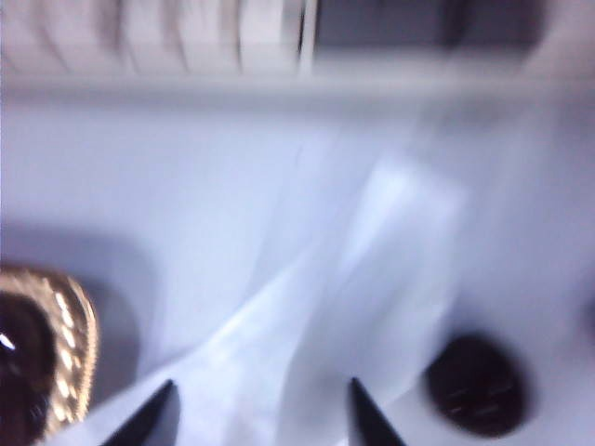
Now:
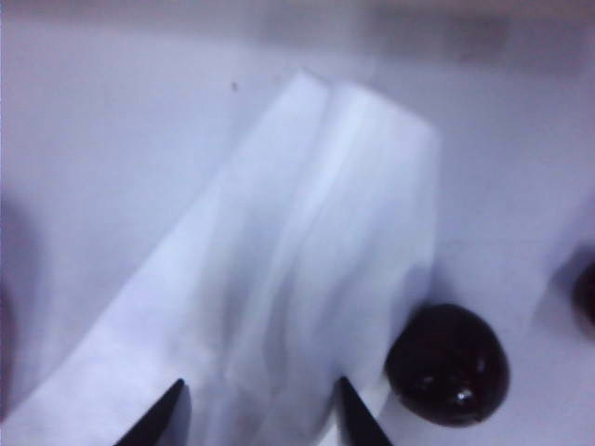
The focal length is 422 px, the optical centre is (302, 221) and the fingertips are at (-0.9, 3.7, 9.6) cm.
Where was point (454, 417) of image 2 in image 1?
[478, 428]
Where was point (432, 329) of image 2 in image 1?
[460, 352]
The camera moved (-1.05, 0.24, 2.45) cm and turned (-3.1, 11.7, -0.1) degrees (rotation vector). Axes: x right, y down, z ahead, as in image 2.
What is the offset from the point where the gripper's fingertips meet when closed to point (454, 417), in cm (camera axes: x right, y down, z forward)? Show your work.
Match in image 1: (478, 428)
Lens distortion: small
Without the rotation = (478, 428) rotated by (3.1, -11.7, 0.1) degrees = (380, 389)
Disparity in x = 380 − 454 = -74 px
Pixels from centre = 380 − 302 = 78 px
Depth = (focal length × move right − pixels from centre × move ahead) ÷ disparity = (422 × (-1.05) − 78 × 2.45) ÷ (-74) = (-443.1 − 191.1) ÷ (-74) = -634.2 ÷ (-74) = 8.6 cm
Right of the camera = (x − centre x) × depth ÷ focal length = (454 − 302) × 8.6 ÷ 422 = 3.1 cm
Down from the camera = (y − centre y) × depth ÷ focal length = (417 − 221) × 8.6 ÷ 422 = 4.0 cm
From the fingertips = (right, down, depth) − fingertips = (3.1, 4.0, 8.6) − (-0.9, 3.7, 9.6) = (4.0, 0.3, -1.0) cm
Between the fingers? maybe
